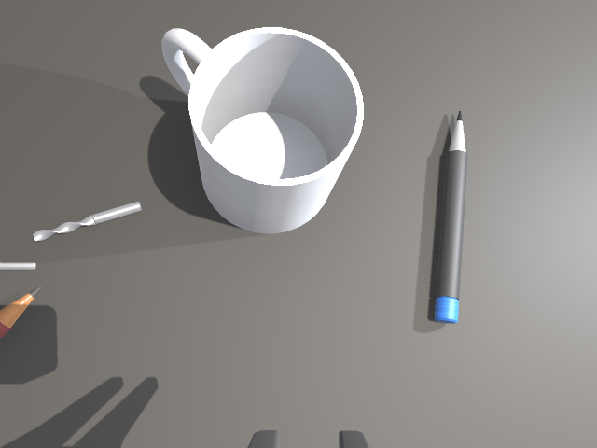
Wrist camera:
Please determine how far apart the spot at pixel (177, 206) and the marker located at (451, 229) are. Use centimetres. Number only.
16.0
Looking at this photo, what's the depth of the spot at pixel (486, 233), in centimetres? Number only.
32.3
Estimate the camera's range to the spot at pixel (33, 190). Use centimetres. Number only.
29.9
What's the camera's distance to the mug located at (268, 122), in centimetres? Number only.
32.2
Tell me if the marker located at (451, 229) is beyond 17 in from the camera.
Nope
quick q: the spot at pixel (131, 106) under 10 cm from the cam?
Nope
